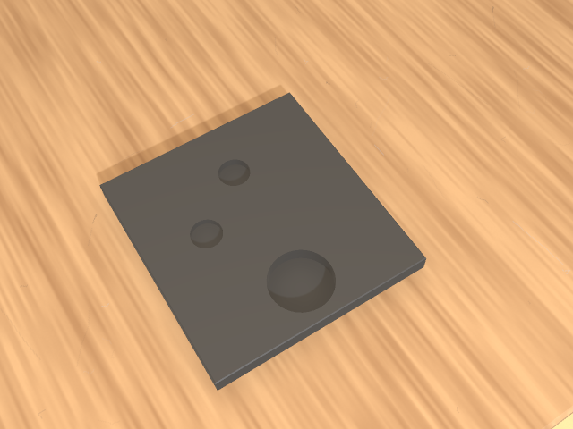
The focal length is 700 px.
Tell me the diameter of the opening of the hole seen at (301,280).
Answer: 1.3 inches.
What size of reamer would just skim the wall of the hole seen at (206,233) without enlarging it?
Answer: 0.6 inches.
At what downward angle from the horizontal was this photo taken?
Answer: 59°.
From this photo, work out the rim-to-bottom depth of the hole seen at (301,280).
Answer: 0.3 inches.
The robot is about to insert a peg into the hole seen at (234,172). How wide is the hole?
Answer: 0.7 inches.
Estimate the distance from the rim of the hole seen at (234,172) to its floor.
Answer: 0.2 inches.
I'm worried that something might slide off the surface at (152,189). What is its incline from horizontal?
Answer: 0°.
